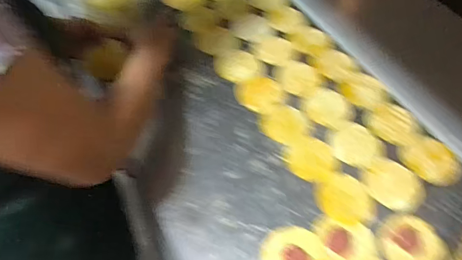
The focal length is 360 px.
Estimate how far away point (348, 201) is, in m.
0.561
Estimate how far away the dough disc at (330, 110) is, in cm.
66.8
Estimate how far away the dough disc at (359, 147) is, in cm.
62.1
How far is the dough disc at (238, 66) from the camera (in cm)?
73.2
